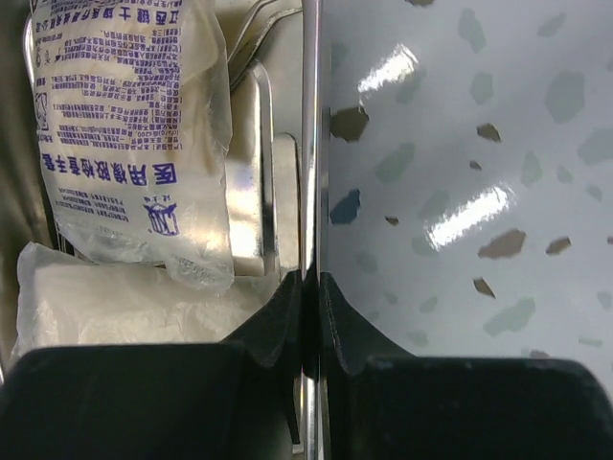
Question: Nearer to camera: point column 241, row 331, or the tray @ column 311, row 144?
Answer: point column 241, row 331

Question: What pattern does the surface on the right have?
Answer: It has scattered irregular chips in brown, pale green and blue-grey, like terrazzo.

Question: Does point column 83, row 136 appear deeper in the image than point column 90, row 241? Return a boolean.
Answer: false

Question: Could you estimate how far the glossy table @ column 498, row 115 is from the camera, in cm? Roughly is fine.
Answer: 15 cm

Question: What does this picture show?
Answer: A black gripper is over the rim of a metal tray holding plastic packets and metal instruments, next to a shiny pale surface.

